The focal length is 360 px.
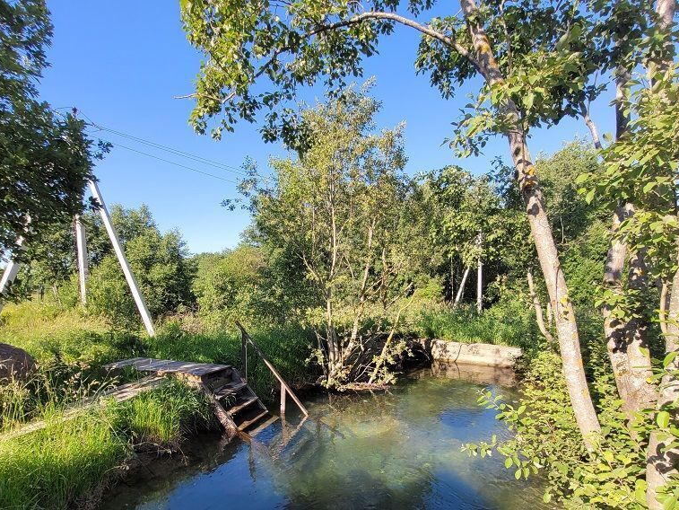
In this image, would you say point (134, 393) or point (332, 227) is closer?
point (134, 393)

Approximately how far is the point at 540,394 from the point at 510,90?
3.43m

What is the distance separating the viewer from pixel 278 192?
8726 mm

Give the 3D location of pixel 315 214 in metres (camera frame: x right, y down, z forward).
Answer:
(-0.59, -1.00, 8.80)

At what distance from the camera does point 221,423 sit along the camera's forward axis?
272 inches

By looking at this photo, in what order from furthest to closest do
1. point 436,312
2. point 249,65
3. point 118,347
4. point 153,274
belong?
point 153,274
point 436,312
point 118,347
point 249,65

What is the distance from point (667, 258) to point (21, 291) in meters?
6.98

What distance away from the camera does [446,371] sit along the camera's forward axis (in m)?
11.5

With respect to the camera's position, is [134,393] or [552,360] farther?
[134,393]

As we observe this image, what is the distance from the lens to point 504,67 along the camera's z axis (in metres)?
3.92

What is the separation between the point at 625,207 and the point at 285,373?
8327 millimetres

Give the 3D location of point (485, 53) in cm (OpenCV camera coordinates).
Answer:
(109, -150, 267)

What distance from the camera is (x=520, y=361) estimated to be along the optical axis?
10224mm

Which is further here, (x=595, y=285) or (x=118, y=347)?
(x=118, y=347)

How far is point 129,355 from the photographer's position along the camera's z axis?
336 inches

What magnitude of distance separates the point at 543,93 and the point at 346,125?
6625 millimetres

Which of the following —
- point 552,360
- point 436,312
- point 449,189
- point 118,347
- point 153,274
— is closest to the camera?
point 552,360

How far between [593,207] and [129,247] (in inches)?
944

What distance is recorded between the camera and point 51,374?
5.88 m

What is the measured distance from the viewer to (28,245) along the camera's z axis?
15.0 feet

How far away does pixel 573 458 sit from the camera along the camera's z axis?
10.6 feet

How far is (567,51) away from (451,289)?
67.8 feet

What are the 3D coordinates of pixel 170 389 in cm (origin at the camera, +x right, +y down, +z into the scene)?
(-299, 238, 640)
